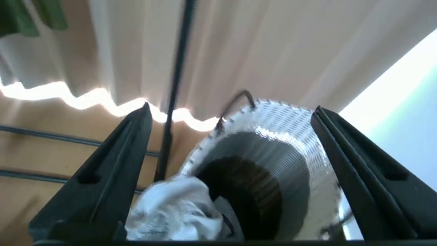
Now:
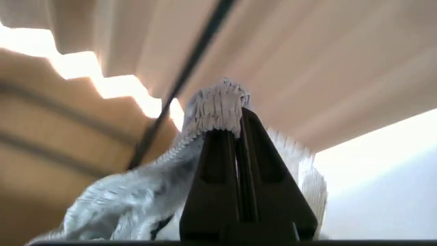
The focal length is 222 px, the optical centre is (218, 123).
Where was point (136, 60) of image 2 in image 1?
[139, 85]
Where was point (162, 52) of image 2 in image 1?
[160, 68]
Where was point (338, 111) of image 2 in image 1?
[336, 69]
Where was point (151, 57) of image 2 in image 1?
[152, 75]
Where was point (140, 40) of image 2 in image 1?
[138, 63]
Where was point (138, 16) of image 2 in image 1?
[131, 42]
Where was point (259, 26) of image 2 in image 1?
[236, 14]
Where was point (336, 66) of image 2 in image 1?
[318, 27]
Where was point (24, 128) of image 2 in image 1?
[62, 169]
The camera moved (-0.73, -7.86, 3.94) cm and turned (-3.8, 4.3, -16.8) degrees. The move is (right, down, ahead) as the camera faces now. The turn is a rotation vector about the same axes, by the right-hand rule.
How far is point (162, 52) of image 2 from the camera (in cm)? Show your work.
Same point in image 1: (160, 68)
Lens distortion: small
With the camera's turn undone = (160, 68) rotated by (3.8, -4.3, 16.8) degrees = (162, 33)
Disparity in y = 33 - 52 = -19 px
Pixels from centre = 33 - 123 = -90 px
Depth = (focal length * move down - pixels from centre * move ahead) / disparity = (222 * (-7.86) - (-90) * 3.94) / (-19) = (-1744.92 - (-354.6)) / (-19) = -1390.32 / (-19) = 73.2 cm
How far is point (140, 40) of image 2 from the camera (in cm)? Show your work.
Same point in image 1: (138, 63)
Lens distortion: small
With the camera's turn undone = (138, 63) rotated by (3.8, -4.3, 16.8) degrees = (141, 21)
Disparity in y = 21 - 40 = -19 px
Pixels from centre = 21 - 123 = -102 px
Depth = (focal length * move down - pixels from centre * move ahead) / disparity = (222 * (-7.86) - (-102) * 3.94) / (-19) = (-1744.92 - (-401.88)) / (-19) = -1343.04 / (-19) = 70.7 cm
